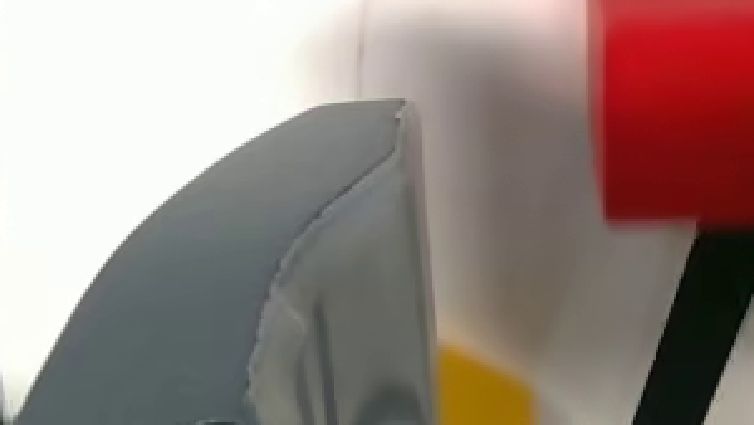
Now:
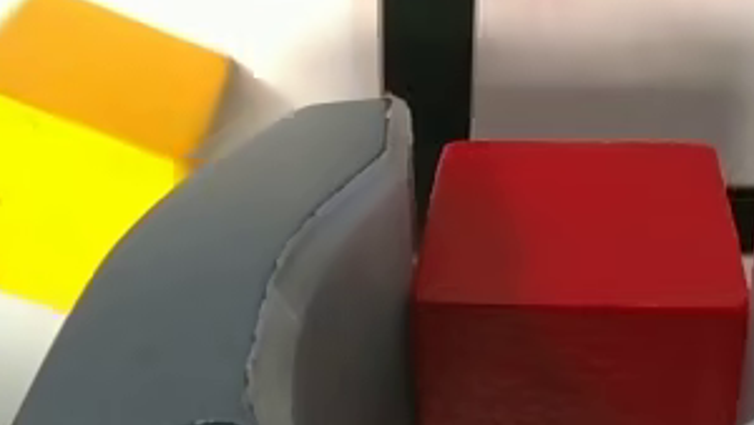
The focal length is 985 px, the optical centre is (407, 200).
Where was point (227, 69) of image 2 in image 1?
[536, 397]
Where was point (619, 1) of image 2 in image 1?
out of view
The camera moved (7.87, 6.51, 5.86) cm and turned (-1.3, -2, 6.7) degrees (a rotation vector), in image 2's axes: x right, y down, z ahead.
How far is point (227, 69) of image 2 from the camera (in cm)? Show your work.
Same point in image 1: (536, 397)
Lens distortion: small
With the camera's turn undone = (536, 397) rotated by (1.3, 2, -6.7) degrees = (591, 357)
Disparity in x = 591 - 227 = 364 px
Pixels from centre = 591 - 407 = 184 px
Depth = (focal length × move right - pixels from centre × move ahead) / disparity = (985 × 7.87 - 184 × 5.86) / 364 = (7751.95 - 1078.24) / 364 = 6673.71 / 364 = 18.3 cm
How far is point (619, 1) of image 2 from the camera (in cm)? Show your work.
Same point in image 1: out of view, so can't triangulate
Depth by eye ≈ 18.3 cm
